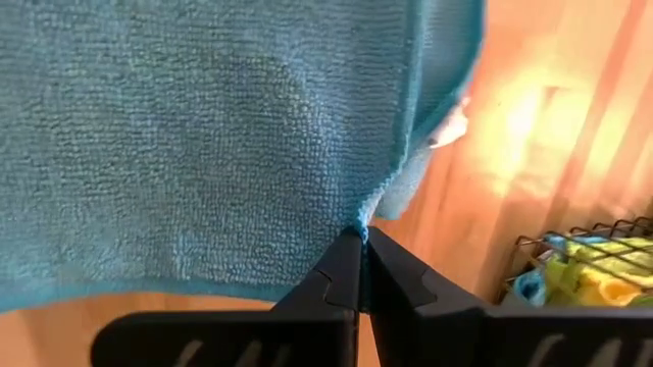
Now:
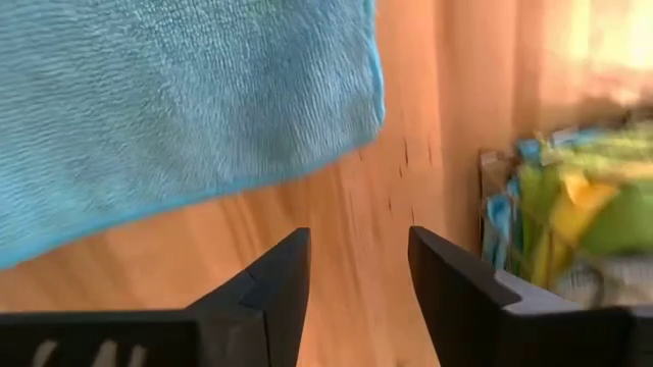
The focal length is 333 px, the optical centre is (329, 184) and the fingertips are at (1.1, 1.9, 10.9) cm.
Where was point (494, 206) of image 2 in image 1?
[527, 284]
